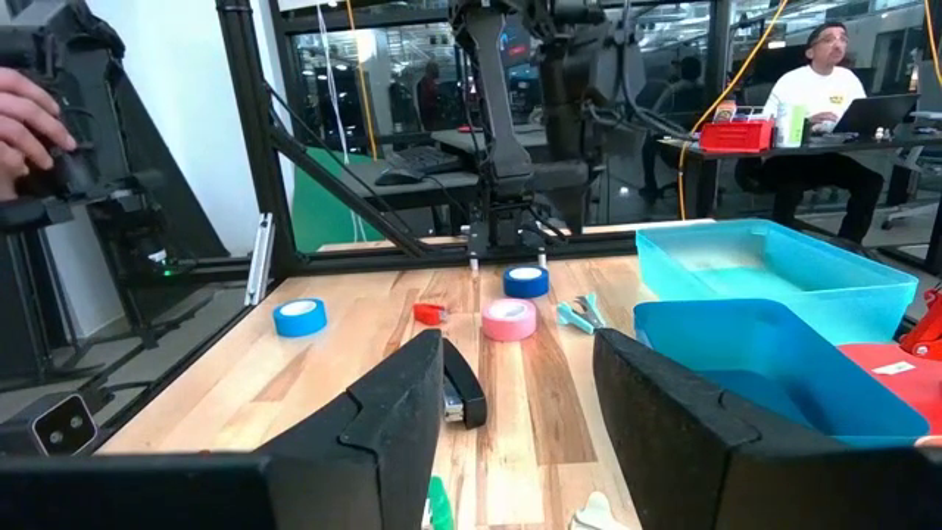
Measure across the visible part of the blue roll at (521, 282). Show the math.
Actual size: about 5.8 cm
Edges: (504, 282), (548, 282)
Apparent size = 548 - 504 = 44 px
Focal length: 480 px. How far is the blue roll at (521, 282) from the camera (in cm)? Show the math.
Depth = focal length * actual size / apparent size = 480 * 5.8 / 44 = 63.3 cm
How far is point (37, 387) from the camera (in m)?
2.027
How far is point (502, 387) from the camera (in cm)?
43.7
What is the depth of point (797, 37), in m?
3.030
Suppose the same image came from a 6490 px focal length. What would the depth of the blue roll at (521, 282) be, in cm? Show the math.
Depth = focal length * actual size / apparent size = 6490 * 5.8 / 44 = 855.5 cm
